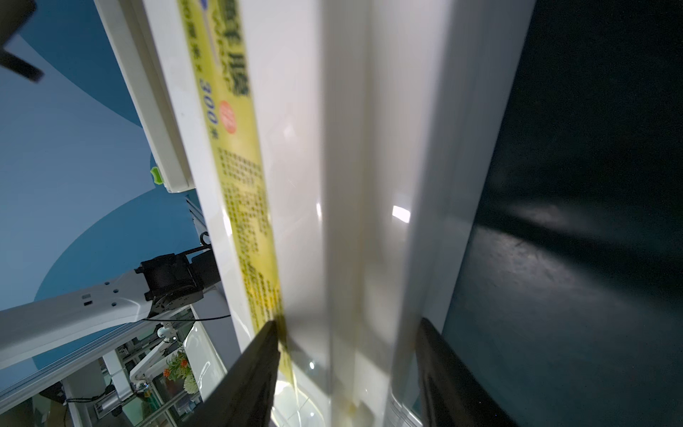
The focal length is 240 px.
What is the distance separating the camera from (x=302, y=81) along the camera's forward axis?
0.046 m

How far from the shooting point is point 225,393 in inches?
2.47

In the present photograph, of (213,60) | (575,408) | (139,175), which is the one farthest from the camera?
(139,175)

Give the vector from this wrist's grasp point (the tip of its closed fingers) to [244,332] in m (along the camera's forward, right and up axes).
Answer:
(0.024, -0.049, -0.009)

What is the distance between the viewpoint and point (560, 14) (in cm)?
7.6

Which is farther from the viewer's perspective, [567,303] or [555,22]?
[567,303]

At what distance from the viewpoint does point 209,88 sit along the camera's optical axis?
0.065 meters

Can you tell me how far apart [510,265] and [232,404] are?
0.117 meters

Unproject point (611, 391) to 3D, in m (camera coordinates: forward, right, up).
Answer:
(0.098, 0.111, -0.072)

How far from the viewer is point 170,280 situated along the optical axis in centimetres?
42.4

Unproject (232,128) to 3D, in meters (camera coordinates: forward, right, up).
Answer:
(0.065, -0.029, 0.019)

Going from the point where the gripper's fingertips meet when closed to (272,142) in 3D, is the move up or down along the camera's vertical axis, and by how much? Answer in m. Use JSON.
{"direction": "up", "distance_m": 0.064}

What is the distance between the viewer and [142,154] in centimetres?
56.6

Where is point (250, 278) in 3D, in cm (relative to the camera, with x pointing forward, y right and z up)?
(9.4, -3.6, -2.7)

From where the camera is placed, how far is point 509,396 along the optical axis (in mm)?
131

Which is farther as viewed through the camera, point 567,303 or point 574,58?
point 567,303

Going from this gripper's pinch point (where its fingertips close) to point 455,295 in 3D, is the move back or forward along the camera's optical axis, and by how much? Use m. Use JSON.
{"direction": "forward", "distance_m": 0.040}

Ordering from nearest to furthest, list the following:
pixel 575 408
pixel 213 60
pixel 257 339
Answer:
1. pixel 213 60
2. pixel 257 339
3. pixel 575 408

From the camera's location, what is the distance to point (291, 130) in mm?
52

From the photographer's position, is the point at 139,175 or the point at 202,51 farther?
the point at 139,175

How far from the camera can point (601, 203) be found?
0.269 ft

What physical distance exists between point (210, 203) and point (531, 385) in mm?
174

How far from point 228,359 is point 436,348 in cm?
72.7

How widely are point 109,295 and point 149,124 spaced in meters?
0.302

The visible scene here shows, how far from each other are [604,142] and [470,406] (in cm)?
8.6

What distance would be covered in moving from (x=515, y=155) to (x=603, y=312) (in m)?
0.065

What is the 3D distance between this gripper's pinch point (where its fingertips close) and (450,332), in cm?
8.6
